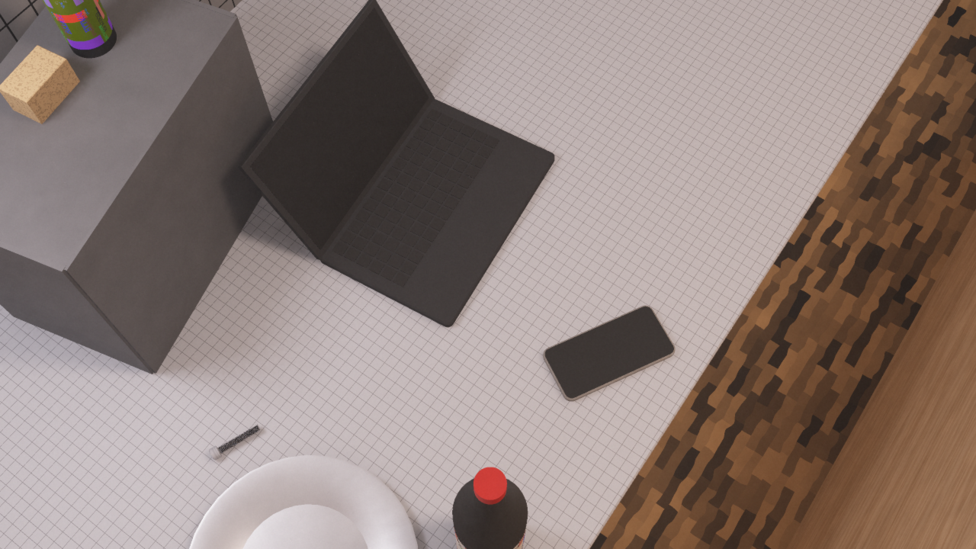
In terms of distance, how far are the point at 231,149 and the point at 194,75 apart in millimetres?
151

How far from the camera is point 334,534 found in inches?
45.33

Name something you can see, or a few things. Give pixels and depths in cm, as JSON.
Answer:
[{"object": "box", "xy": [39, 84], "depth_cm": 103.2}, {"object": "bottle", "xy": [489, 512], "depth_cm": 91.6}]

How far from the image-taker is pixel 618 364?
124.0 cm

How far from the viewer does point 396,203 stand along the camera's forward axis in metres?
1.341

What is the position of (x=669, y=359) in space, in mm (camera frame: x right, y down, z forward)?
(232, 109, 1252)

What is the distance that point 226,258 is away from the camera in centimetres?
131.7

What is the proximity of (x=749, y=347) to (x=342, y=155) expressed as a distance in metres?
0.985

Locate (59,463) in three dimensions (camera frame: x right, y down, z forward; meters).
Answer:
(-0.522, 0.230, 1.193)

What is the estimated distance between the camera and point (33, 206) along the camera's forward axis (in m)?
1.014

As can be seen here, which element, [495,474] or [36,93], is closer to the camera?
[495,474]

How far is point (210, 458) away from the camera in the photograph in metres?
1.196

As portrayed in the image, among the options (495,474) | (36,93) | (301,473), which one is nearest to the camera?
(495,474)

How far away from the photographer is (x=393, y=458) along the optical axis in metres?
1.196

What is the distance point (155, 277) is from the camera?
115.8cm

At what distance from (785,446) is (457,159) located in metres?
0.895

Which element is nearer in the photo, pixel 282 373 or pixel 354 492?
pixel 354 492

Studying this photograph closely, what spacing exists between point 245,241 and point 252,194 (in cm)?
6.4
